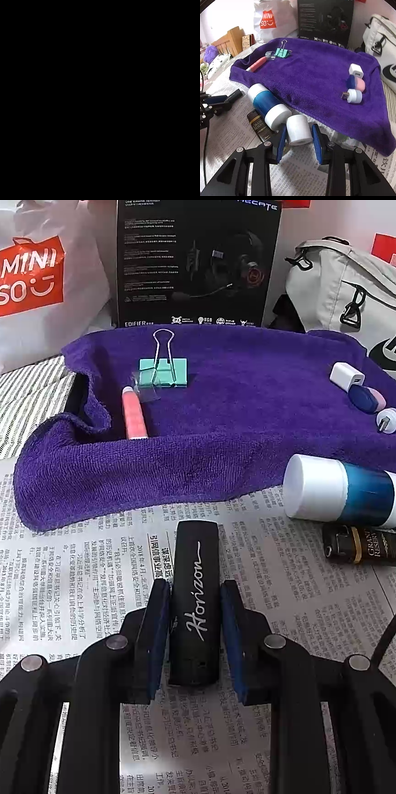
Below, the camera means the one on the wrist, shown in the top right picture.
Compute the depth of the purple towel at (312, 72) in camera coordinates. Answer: about 20 centimeters
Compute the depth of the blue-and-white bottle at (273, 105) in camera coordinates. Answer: about 11 centimeters
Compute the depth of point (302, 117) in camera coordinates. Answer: about 11 centimeters
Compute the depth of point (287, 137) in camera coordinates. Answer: about 11 centimeters
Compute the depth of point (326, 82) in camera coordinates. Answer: about 17 centimeters
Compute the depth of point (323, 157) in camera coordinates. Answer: about 6 centimeters
